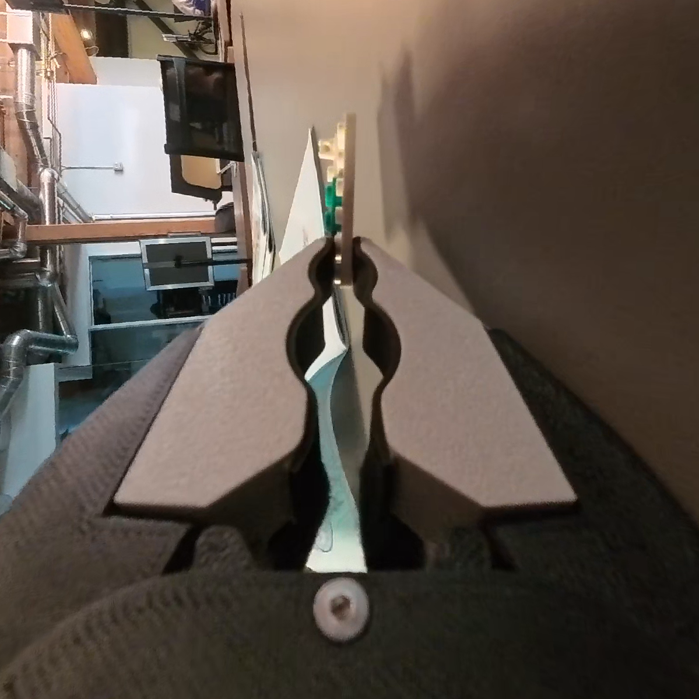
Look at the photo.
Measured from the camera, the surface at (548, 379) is 9 cm away.
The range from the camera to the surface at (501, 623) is 5 cm.
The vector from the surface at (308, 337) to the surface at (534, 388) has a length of 5 cm.
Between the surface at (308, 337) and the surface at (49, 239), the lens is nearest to the surface at (308, 337).
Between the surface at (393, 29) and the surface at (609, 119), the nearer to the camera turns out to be the surface at (609, 119).
